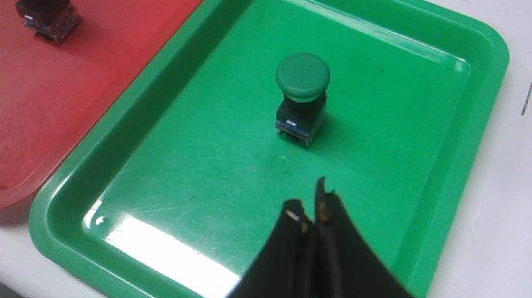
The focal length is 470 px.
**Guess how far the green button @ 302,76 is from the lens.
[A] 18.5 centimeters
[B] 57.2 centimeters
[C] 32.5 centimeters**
[C] 32.5 centimeters

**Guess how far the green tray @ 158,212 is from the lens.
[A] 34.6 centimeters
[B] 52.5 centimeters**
[A] 34.6 centimeters

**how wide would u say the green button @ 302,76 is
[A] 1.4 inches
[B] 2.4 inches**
[A] 1.4 inches

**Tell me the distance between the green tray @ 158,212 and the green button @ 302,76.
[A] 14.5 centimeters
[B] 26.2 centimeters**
[A] 14.5 centimeters

